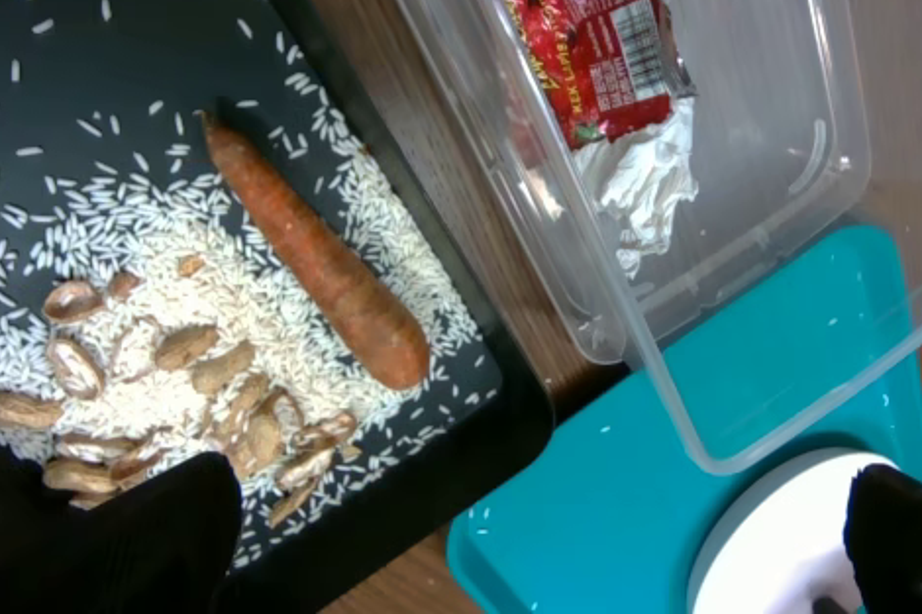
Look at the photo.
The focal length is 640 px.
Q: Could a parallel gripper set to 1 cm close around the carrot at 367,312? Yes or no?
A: No.
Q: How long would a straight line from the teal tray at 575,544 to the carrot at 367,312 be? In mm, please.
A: The distance is about 206 mm.
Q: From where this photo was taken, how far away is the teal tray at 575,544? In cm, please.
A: Roughly 36.5 cm from the viewpoint.
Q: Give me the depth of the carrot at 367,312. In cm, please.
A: Roughly 24.4 cm.
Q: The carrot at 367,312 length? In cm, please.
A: Around 12.5 cm, longest side.
